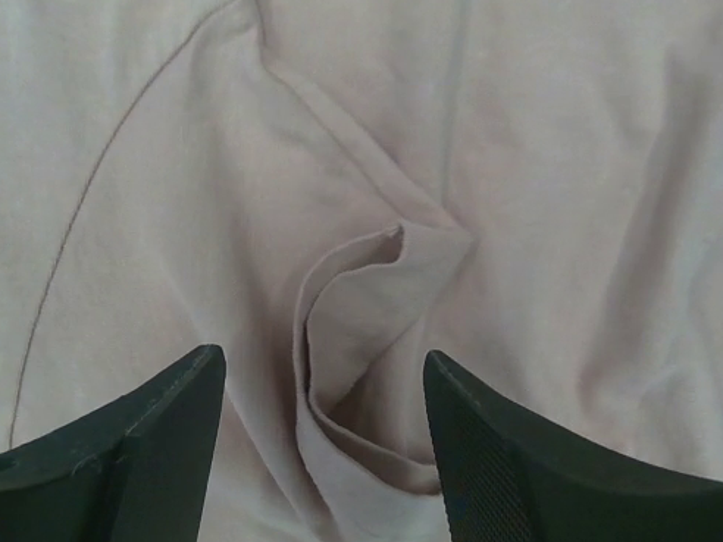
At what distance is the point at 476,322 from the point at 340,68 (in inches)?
3.57

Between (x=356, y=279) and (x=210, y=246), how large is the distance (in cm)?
4.6

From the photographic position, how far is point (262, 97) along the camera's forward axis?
0.532ft

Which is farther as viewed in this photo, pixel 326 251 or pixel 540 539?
pixel 326 251

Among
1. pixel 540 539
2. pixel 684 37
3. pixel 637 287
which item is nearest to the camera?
pixel 540 539

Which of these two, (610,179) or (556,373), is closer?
(610,179)

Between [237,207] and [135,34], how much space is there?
54 millimetres

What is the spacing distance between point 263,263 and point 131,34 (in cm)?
7.4

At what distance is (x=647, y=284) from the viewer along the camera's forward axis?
19.4 centimetres

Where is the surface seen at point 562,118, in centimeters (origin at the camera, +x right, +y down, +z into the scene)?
(5.8, -4.5, 17.3)

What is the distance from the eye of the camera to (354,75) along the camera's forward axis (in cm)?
16.3

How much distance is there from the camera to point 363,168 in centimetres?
17.2

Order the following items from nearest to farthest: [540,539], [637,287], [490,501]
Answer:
[540,539], [490,501], [637,287]

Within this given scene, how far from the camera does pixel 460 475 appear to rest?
0.351 ft

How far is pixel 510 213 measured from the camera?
0.181m

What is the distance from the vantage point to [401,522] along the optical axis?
186mm

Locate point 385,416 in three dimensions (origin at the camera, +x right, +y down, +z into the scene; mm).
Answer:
(8, 49, 195)

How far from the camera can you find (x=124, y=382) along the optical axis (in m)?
0.187

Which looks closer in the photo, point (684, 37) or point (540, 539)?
point (540, 539)

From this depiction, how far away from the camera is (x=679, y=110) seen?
0.578 ft

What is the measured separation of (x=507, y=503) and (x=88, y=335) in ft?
0.484

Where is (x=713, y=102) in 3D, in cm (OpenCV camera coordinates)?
(10.3, -5.0, 17.6)

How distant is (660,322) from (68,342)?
19.7 centimetres
